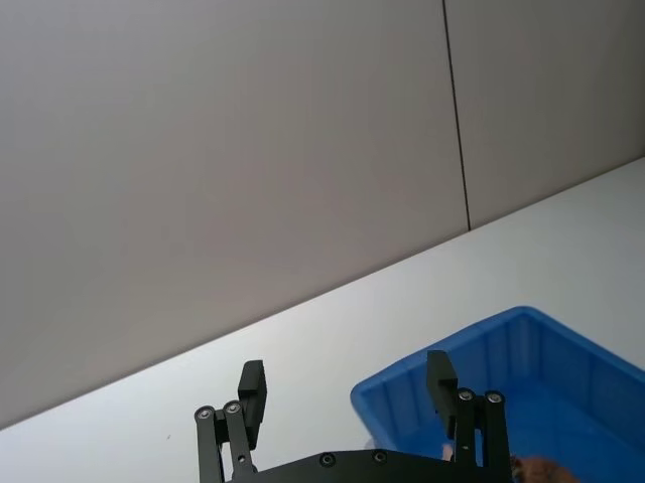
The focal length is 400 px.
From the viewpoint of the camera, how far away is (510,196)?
66.7 centimetres

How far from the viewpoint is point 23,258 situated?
0.42 meters

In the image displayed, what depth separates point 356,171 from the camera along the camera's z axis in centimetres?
54.5

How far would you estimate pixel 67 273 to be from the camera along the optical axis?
43.9 centimetres

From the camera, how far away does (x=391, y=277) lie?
1.863 ft

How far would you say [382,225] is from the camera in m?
0.59

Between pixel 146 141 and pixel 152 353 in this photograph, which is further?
pixel 152 353

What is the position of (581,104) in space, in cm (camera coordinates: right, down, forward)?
(43.3, -22.2, 66.4)

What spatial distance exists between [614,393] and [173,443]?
37.3cm

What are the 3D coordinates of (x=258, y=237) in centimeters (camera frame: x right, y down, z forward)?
(-8.5, 0.3, 51.7)

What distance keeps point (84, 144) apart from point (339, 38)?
0.32 metres

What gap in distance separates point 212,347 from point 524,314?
1.195 ft

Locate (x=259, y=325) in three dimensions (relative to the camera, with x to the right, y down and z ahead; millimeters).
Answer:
(-86, 119, 527)

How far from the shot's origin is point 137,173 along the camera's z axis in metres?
0.44

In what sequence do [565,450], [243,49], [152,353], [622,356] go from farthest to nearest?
1. [152,353]
2. [243,49]
3. [622,356]
4. [565,450]

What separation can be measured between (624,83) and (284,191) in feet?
2.08

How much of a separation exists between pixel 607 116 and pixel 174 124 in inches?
28.25

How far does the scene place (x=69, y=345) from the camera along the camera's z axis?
46.0 centimetres

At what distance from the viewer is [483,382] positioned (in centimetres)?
33.6

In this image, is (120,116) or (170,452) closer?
(170,452)

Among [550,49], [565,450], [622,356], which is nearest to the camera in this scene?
[565,450]

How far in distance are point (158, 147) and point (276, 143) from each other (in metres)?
0.14

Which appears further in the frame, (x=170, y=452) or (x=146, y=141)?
(x=146, y=141)
